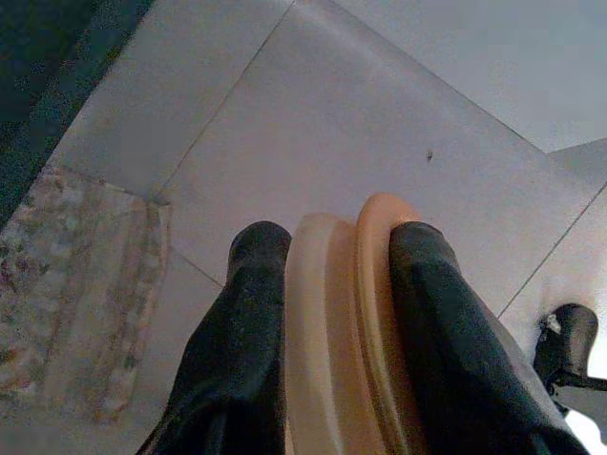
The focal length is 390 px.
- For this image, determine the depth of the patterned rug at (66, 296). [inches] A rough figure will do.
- I'd estimate 25 in.
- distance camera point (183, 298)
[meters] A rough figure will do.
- Roughly 0.64 m from the viewpoint.
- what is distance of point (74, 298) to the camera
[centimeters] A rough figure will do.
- Somewhere near 63 cm.
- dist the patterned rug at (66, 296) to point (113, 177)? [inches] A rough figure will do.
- They're about 8 in apart.
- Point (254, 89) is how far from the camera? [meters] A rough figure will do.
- 0.63 m or so.
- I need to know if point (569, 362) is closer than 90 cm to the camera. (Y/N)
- Y
